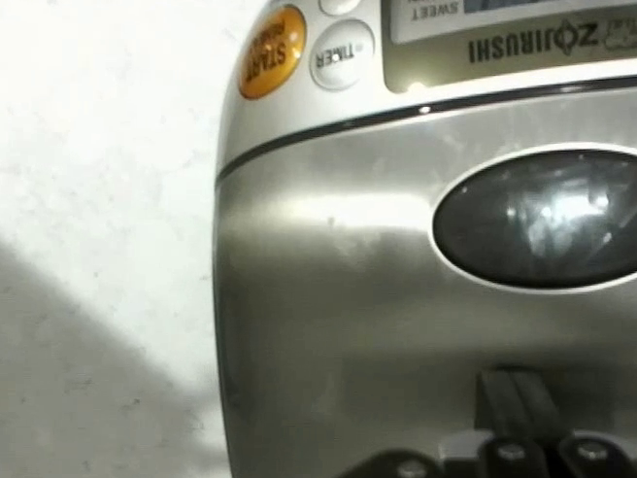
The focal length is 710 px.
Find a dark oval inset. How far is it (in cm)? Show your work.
Location: (566, 219)
Edge pixels: (562, 148), (569, 289)
Size in the image = sqrt((569 - 562)^2 + (289 - 148)^2) = 141 px
Physical size: about 3.2 cm
Distance from the camera = focal length * physical size / size in the image = 710 * 3.2 / 141 = 16.1 cm
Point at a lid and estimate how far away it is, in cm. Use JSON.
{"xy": [344, 351], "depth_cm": 18.9}
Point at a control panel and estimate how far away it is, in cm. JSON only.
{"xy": [577, 46], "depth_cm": 16.6}
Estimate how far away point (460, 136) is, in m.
0.170
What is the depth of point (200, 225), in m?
0.396
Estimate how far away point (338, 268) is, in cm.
18.2
